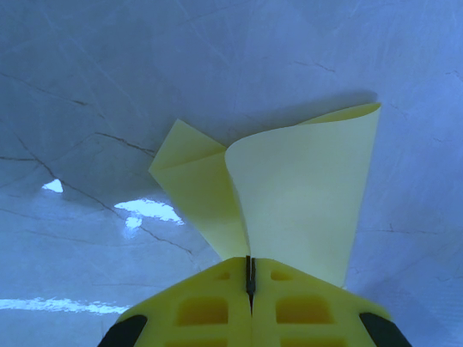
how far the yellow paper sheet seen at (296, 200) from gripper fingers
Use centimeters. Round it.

around 4 cm

